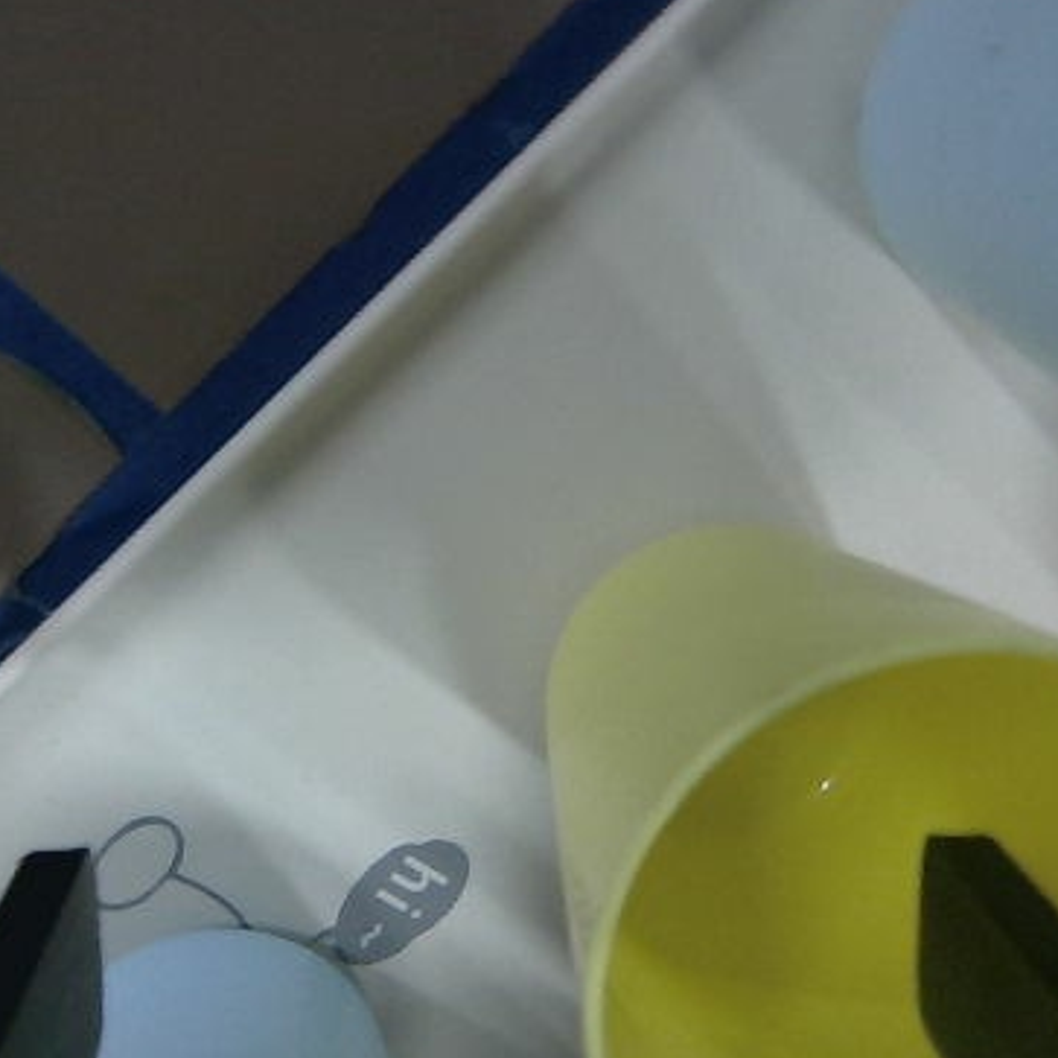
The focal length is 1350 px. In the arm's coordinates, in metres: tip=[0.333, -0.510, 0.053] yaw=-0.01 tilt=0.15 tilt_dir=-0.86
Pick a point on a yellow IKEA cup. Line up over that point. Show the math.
Yellow IKEA cup: at (741, 797)
Where the gripper would land: (438, 667)
Error right in the image ≈ 0.045 m
Error up in the image ≈ -0.020 m
Image right, in the arm's axes = (cos(yaw), sin(yaw)) = (cos(-0.01), sin(-0.01)) = (1.000, -0.010)
Image up, in the arm's axes = (-sin(yaw), cos(yaw)) = (0.010, 1.000)
Move = error right * image right + error up * image up = 0.045 * (1.000, -0.010) + (-0.020) * (0.010, 1.000) = (0.045, -0.020) m
Target = tip + move = (0.333, -0.510) + (0.045, -0.020) = (0.378, -0.530) m
Distance to move = sqrt(0.045^2 + (-0.020)^2) = 0.049 m
Lined up to begin with (within 0.02 m)? 0.049 >= 0.02, so no
